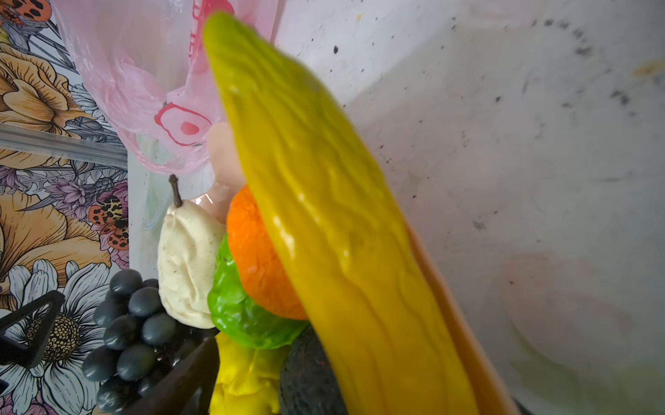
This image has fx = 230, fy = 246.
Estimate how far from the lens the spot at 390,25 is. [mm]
Approximately 142mm.
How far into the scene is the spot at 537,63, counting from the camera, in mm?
Approximately 98mm.
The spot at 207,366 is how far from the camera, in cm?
Approximately 8cm.
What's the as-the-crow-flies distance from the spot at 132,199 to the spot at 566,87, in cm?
Approximately 80cm.
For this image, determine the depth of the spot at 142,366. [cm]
Approximately 14cm.
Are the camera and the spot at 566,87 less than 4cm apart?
No.
